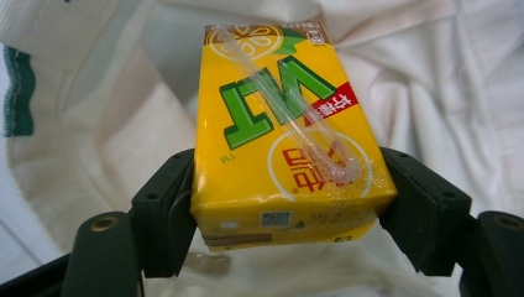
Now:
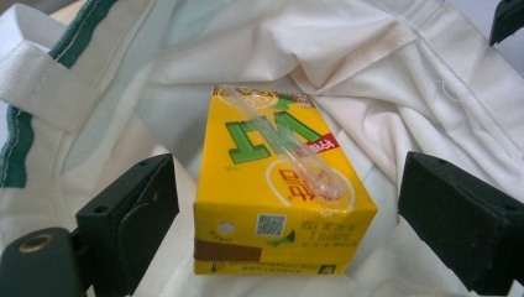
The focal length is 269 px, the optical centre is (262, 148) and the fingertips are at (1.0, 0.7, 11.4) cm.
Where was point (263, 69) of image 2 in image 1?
[280, 7]
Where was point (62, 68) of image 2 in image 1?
[60, 2]
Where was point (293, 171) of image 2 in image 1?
[300, 149]
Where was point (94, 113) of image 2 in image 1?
[94, 47]
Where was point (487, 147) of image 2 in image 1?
[476, 140]
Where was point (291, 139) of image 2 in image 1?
[297, 100]
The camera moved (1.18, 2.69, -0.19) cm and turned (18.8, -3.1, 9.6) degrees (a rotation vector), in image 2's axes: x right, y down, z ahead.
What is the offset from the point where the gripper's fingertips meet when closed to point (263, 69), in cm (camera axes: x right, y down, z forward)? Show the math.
In image 1: (280, 7)
Lens distortion: small
Without the rotation = (280, 7) rotated by (-18.8, 3.1, -9.6) degrees = (278, 103)
Parallax in y = 103 - 69 = 34 px
Pixels from centre = 103 - 148 = -45 px
Depth = (focal length * move down - pixels from centre * move ahead) / parallax = (269 * 2.69 - (-45) * (-0.19)) / 34 = (723.61 - 8.55) / 34 = 715.06 / 34 = 21.0 cm
Right of the camera = (x - centre x) * depth / focal length = (263 - 262) * 21.0 / 269 = 0.1 cm
Down from the camera = (y - centre y) * depth / focal length = (69 - 148) * 21.0 / 269 = -6.2 cm
Offset = (right, down, depth) - fingertips = (0.1, -6.2, 21.0) - (1.0, 0.7, 11.4) = (-0.9, -6.9, 9.6) cm
Would closing now pinch that exact spot? no
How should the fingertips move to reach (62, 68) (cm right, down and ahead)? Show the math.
In image 1: (60, 2)
Lens distortion: small
Without the rotation = (60, 2) rotated by (-18.8, 3.1, -9.6) degrees = (87, 134)
Parallax in y = 134 - 68 = 66 px
Pixels from centre = 134 - 148 = -14 px
Depth = (focal length * move down - pixels from centre * move ahead) / parallax = (269 * 2.69 - (-14) * (-0.19)) / 66 = (723.61 - 2.66) / 66 = 720.95 / 66 = 10.9 cm
Right of the camera = (x - centre x) * depth / focal length = (62 - 262) * 10.9 / 269 = -8.1 cm
Down from the camera = (y - centre y) * depth / focal length = (68 - 148) * 10.9 / 269 = -3.2 cm
Offset = (right, down, depth) - fingertips = (-8.1, -3.2, 10.9) - (1.0, 0.7, 11.4) = (-9.1, -3.9, -0.5) cm
Would closing now pinch that exact spot? no
